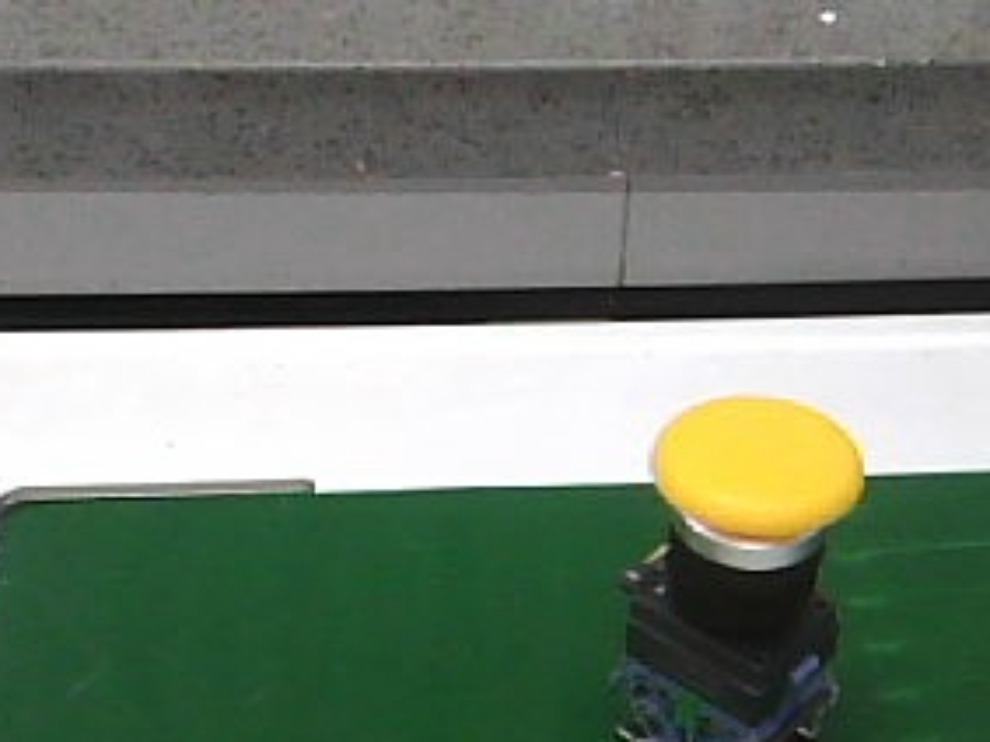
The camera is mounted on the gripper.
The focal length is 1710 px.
The estimated width of the yellow button at pixel 764,470 is 1.4 in.
